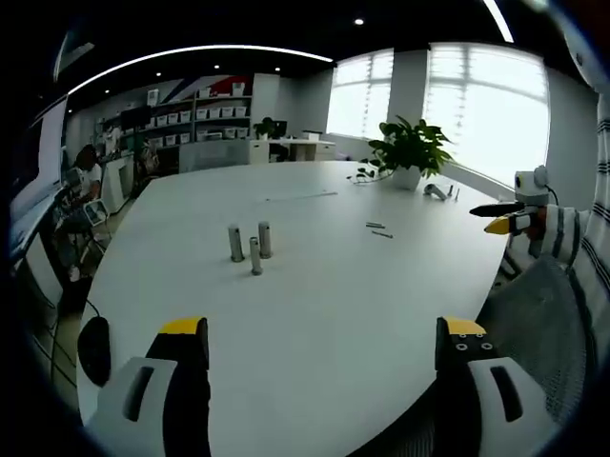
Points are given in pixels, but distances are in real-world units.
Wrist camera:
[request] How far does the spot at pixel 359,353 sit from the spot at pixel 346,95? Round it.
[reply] 440 centimetres
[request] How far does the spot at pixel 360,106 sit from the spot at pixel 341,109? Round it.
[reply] 57 centimetres
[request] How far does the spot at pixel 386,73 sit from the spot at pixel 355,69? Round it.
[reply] 90 centimetres
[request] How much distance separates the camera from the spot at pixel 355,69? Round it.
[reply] 303 centimetres
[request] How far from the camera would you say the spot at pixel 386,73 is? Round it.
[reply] 249 centimetres
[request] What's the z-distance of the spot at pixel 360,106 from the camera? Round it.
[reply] 319 centimetres
